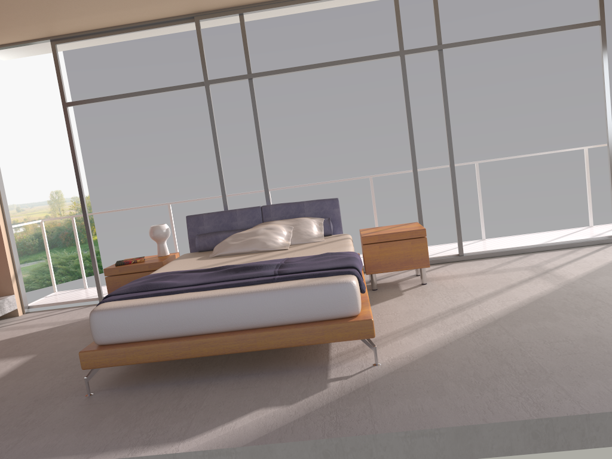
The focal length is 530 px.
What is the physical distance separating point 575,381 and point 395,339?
1270 mm

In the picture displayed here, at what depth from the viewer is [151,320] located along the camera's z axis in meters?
3.50

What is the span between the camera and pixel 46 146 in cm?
2290

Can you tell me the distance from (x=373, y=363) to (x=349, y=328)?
0.96 ft

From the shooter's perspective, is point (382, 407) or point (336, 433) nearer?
point (336, 433)

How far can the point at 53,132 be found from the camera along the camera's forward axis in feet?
75.9

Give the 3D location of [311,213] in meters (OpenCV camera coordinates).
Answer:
(0.06, -0.17, 5.67)

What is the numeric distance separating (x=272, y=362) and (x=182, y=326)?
683mm

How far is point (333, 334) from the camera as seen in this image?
3.39 m

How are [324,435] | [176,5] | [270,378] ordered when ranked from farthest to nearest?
[176,5], [270,378], [324,435]

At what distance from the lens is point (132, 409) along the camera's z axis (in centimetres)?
323

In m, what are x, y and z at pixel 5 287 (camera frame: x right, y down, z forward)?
(-3.61, 0.70, 6.37)

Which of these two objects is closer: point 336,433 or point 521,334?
point 336,433

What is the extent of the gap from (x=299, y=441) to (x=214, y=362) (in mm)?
1424

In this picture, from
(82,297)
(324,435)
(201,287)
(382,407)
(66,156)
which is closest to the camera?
(324,435)

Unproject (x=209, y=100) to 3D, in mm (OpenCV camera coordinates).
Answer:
(-1097, -1471, 6024)

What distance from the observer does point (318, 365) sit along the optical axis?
3535mm

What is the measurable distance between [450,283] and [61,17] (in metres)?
4.76

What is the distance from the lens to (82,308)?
634cm

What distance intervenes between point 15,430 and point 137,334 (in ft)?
2.85

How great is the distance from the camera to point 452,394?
2.87 metres

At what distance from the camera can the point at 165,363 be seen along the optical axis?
13.1 feet

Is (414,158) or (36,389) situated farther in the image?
(414,158)
